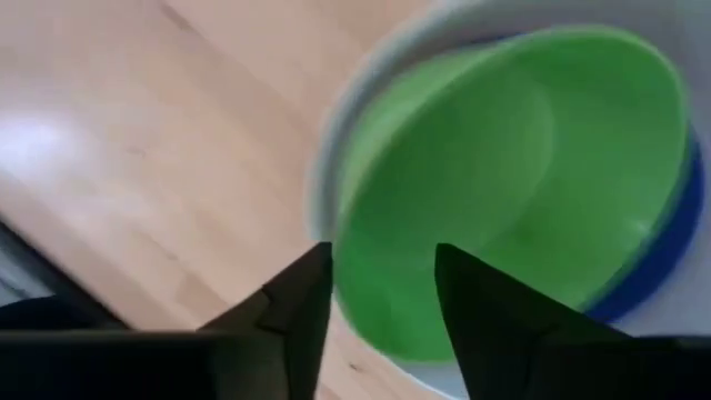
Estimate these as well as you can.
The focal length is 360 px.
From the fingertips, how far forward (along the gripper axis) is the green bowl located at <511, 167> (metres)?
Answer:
0.056
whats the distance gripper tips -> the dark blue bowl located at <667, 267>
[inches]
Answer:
5.6
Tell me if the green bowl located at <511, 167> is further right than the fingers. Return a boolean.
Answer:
true
